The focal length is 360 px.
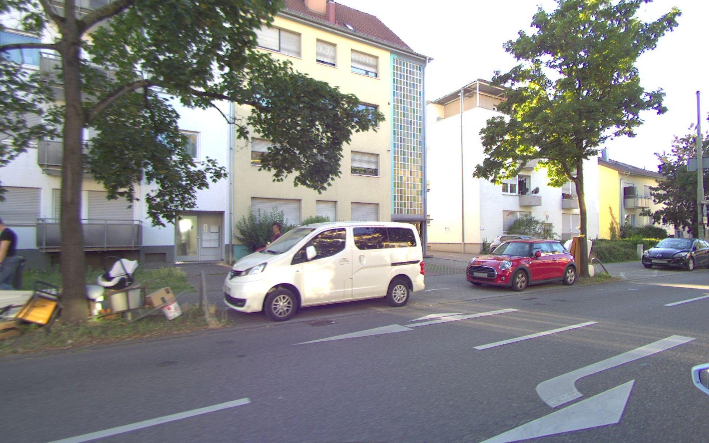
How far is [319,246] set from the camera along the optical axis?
8.61m

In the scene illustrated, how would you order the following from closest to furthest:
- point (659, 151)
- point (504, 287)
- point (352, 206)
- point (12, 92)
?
point (12, 92)
point (504, 287)
point (352, 206)
point (659, 151)

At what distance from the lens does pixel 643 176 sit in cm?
4042

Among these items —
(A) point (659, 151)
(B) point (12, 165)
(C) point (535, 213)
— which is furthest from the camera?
(A) point (659, 151)

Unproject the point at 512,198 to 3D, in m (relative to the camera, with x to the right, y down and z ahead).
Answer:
(12.11, -1.89, 28.35)

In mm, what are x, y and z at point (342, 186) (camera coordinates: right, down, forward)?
(-829, -1973, 19810)

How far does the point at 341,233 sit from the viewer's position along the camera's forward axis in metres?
7.58

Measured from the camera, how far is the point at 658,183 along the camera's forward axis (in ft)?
113

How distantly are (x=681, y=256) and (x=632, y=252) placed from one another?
6533 mm

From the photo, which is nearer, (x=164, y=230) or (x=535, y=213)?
(x=164, y=230)

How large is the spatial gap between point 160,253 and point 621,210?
4215cm

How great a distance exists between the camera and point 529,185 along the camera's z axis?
29.5m

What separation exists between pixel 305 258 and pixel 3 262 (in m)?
6.00

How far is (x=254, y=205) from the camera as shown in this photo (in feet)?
57.4

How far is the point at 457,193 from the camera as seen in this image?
27888 millimetres

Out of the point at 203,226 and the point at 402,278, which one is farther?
the point at 203,226

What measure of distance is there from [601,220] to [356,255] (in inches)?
1567

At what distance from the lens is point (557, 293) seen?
367 inches

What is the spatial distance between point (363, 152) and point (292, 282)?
14.9 meters

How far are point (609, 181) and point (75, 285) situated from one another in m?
44.2

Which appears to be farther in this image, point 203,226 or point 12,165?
point 203,226

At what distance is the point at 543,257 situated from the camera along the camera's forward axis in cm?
1106

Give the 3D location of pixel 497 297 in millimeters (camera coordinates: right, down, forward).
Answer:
(3412, 1726, 8872)
